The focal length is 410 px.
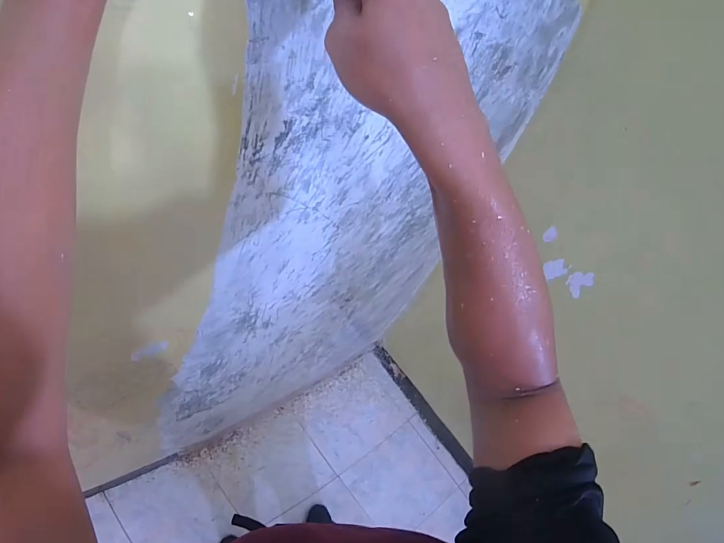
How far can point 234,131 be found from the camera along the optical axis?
12.96 inches

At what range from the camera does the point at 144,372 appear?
57.0cm

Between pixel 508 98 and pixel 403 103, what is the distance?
2.047ft

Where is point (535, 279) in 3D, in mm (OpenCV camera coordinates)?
(124, 7, 269)

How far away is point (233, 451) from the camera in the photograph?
4.278ft

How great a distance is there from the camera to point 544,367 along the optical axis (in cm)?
29.1

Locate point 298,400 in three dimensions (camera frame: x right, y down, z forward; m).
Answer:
(-0.232, 0.509, 1.529)

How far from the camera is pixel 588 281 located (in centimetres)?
95.3

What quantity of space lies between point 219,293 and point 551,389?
0.43 meters

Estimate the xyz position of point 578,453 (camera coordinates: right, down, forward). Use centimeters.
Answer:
(17.3, 13.3, 25.3)

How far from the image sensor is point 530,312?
273 mm

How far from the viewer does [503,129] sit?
2.610ft

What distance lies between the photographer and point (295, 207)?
49.6 centimetres

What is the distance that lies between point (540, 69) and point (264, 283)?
27.10 inches

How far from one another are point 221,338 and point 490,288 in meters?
0.53

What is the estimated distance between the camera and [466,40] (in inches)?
18.38
